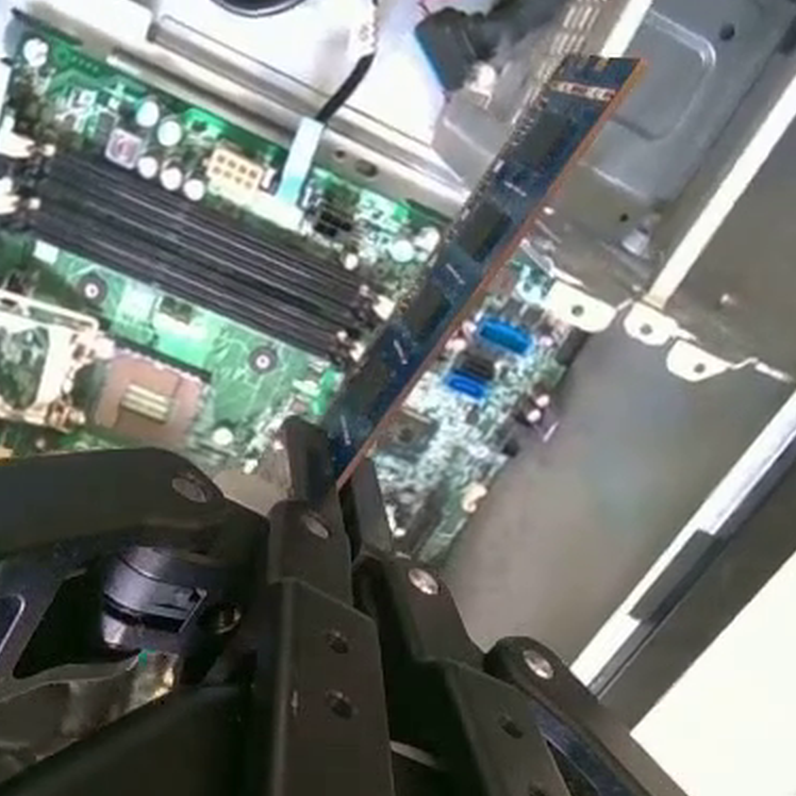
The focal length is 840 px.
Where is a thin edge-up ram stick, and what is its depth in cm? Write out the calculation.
Position in the image: (586, 86)
Endpoints: (332, 456), (606, 58)
Apparent size = √((606 - 332)² + (456 - 58)²) = 483 px
True size ≈ 7.6 cm
Distance from the camera = focal length × true size / apparent size = 840 × 7.6 / 483 = 13.2 cm
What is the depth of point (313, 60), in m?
0.31
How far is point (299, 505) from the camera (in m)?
0.12
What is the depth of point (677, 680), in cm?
24.2
